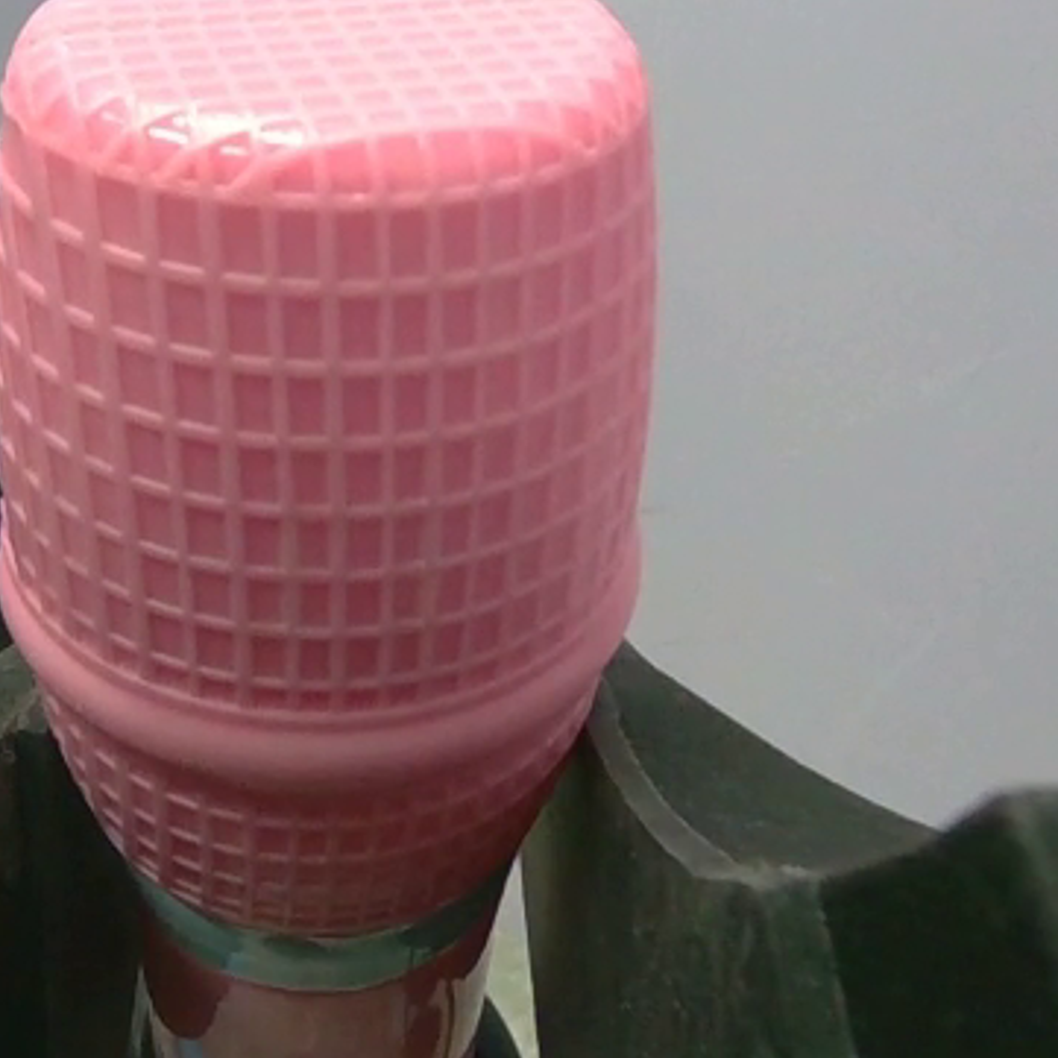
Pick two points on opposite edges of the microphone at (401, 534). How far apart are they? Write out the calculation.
Actual size ≈ 4.0 cm
Edges: (1, 534), (637, 534)
Size in pixels = 637 − 1 = 636 px
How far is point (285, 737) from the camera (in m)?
0.075
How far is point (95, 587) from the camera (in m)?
0.073
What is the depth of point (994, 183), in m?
0.313
